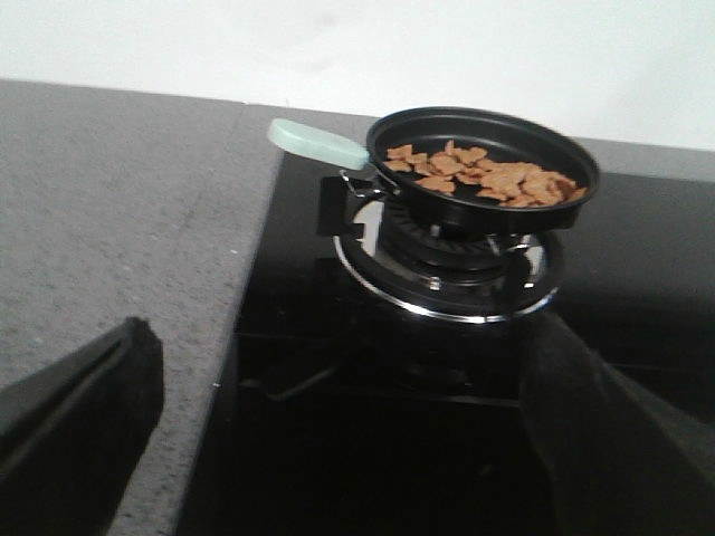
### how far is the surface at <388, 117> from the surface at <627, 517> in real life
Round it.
38 cm or so.

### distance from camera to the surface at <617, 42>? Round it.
62 cm, roughly.

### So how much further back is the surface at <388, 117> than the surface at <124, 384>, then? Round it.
34 cm behind.

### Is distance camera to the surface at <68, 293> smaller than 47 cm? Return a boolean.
True

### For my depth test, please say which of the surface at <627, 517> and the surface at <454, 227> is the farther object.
The surface at <454, 227> sits farther back.

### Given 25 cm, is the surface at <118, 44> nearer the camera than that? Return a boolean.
False

